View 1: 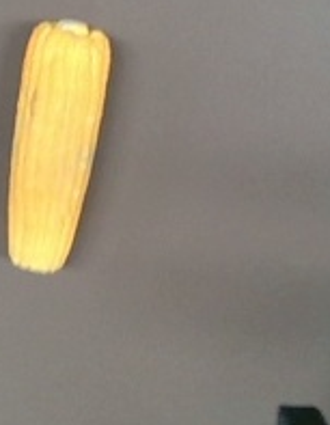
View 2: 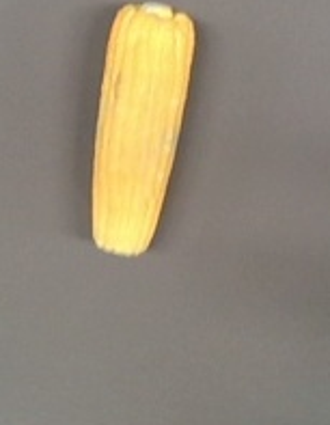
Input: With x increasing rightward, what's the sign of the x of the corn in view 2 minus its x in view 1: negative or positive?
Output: Positive.
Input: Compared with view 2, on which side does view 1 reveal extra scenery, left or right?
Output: Right.
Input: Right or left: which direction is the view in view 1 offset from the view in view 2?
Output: Right.
